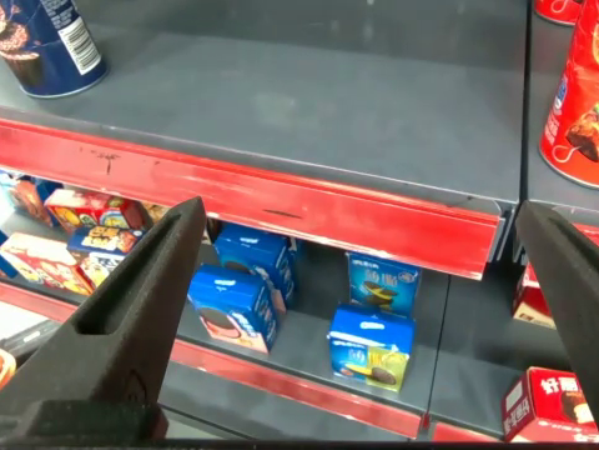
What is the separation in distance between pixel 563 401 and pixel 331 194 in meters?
0.395

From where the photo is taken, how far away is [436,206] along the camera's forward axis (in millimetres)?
233

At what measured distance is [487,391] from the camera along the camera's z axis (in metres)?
0.556

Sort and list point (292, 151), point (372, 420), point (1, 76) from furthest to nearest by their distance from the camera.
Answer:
point (372, 420)
point (1, 76)
point (292, 151)

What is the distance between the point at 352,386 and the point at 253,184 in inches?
16.07

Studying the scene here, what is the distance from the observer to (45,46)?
0.314 metres

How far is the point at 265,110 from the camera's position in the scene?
0.994 ft

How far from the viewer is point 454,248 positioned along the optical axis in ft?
0.787

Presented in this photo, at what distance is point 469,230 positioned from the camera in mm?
230

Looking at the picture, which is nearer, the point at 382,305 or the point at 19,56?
the point at 19,56

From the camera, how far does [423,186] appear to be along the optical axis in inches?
9.36

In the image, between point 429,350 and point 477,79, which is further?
point 429,350

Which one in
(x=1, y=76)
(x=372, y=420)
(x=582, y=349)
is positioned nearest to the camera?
(x=582, y=349)

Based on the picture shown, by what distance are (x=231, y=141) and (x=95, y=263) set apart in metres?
0.466

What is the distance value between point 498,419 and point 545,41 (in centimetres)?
47.4

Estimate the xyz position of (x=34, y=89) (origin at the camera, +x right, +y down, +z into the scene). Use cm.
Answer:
(-20.7, -10.6, 33.9)

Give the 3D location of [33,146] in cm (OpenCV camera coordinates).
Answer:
(-20.6, -6.1, 33.5)

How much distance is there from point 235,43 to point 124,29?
124 millimetres

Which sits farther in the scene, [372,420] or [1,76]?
[372,420]

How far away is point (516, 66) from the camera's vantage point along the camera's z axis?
11.78 inches

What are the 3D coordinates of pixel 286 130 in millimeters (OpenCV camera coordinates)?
(-8, -65, 286)

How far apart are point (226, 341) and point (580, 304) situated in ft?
1.993

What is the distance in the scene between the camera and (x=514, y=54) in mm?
309
